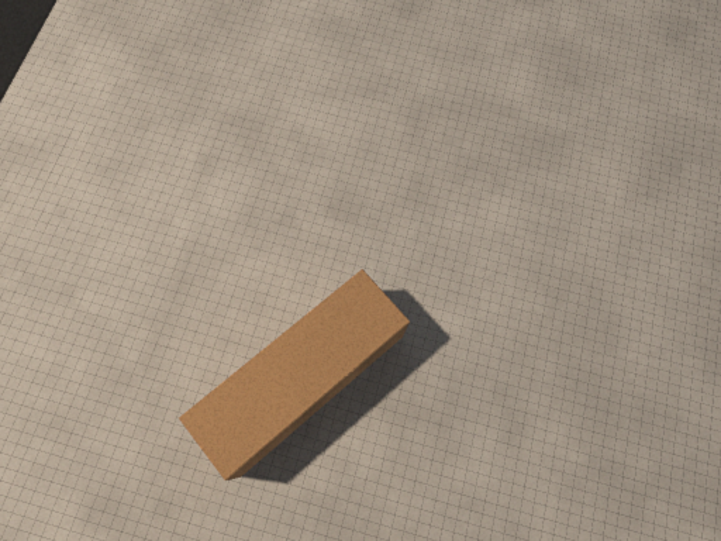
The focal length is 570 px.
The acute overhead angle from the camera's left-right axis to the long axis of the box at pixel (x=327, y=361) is 41°.
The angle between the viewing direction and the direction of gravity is 18°.
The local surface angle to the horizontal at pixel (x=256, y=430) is 0°.
